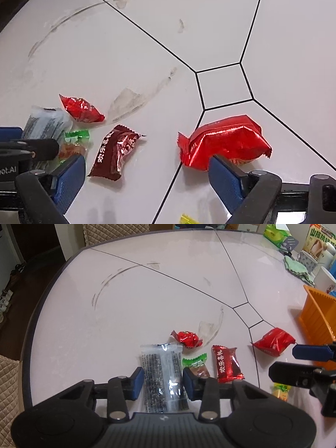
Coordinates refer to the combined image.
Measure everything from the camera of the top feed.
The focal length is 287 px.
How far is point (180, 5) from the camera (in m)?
0.349
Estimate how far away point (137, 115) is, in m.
0.263
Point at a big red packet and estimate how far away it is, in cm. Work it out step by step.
Location: (224, 140)
Edges: (179, 151), (262, 134)
Apparent span = sqrt((262 - 179)^2 + (151 - 134)^2) = 85 px
Real span: about 5.9 cm
Depth = focal length * real span / apparent span = 287 * 5.9 / 85 = 19.9 cm
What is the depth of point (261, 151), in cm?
18.0
